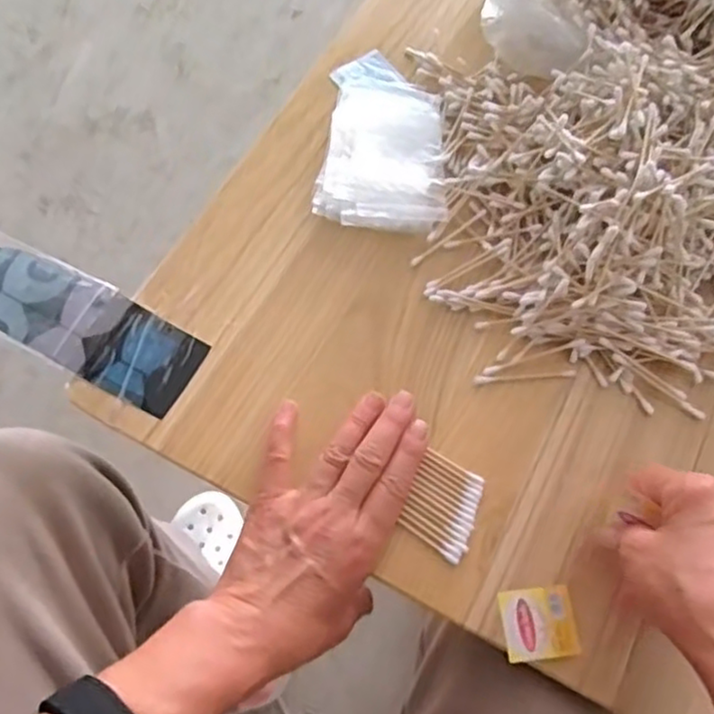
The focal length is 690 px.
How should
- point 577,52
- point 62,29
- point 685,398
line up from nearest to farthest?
point 685,398
point 577,52
point 62,29

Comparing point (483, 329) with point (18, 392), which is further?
point (18, 392)

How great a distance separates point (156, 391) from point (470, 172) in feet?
0.909

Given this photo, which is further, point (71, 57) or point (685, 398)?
point (71, 57)

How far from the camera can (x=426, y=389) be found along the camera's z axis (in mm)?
463

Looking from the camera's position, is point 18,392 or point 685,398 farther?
point 18,392

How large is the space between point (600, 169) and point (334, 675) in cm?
69.1

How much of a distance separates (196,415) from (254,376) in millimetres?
46

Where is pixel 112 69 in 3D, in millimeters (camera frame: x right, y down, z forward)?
(-434, -509, 1214)

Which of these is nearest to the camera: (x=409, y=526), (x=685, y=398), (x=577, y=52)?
(x=409, y=526)

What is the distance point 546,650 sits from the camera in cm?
40.0

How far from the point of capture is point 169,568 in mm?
564

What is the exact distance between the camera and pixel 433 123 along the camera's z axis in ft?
1.767

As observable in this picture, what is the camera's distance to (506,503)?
0.436 m

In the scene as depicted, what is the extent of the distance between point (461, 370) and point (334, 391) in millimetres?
89

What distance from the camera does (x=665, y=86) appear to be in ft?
1.579

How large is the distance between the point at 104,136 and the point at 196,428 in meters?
0.885

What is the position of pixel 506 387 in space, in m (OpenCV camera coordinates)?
(0.102, 0.021, 0.466)

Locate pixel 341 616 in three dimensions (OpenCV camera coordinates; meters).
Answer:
(-0.009, 0.151, 0.398)

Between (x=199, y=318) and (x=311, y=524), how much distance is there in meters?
0.167

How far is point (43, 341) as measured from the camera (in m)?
0.455

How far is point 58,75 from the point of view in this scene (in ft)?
3.952

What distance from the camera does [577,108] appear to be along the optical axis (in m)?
0.501
